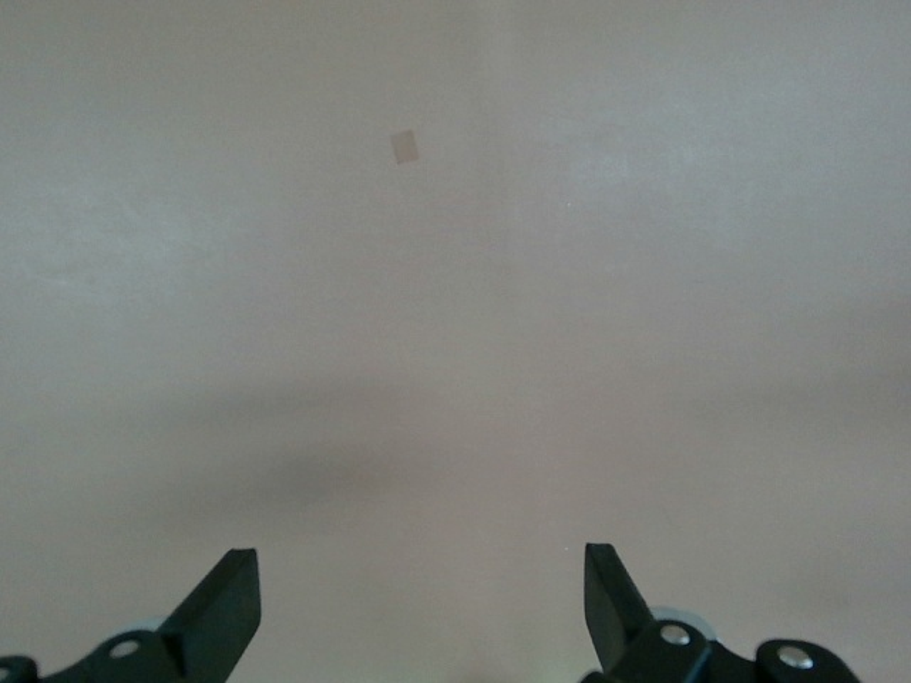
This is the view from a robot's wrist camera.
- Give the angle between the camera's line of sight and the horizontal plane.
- 81 degrees
